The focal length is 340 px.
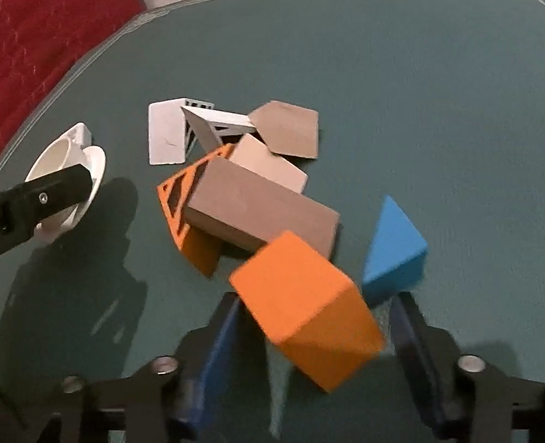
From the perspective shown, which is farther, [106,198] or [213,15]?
[213,15]

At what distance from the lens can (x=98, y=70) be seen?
381 mm

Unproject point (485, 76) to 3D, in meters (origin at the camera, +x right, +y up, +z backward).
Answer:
(0.149, 0.104, -0.188)

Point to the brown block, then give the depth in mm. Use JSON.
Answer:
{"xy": [264, 215], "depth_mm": 132}

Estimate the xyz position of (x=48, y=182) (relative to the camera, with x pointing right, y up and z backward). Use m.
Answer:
(-0.103, 0.016, -0.128)

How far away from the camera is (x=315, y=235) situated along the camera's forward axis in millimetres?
135

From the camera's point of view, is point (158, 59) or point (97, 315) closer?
point (97, 315)

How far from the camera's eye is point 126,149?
0.24m

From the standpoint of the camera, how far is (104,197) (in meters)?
0.21

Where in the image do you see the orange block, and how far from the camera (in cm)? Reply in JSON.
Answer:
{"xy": [313, 313], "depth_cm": 9.2}

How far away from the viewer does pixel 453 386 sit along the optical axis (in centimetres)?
6.5

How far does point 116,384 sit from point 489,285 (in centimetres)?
13.6

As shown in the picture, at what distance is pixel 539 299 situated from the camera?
10.2 centimetres

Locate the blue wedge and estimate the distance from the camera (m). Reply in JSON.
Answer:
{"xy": [395, 248], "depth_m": 0.106}

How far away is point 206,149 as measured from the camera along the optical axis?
7.47 inches

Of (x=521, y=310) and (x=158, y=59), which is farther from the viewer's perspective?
(x=158, y=59)

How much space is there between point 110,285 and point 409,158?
6.81 inches

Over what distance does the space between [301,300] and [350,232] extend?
0.194 ft

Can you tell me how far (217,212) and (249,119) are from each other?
7.7cm

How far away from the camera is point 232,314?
0.11 meters
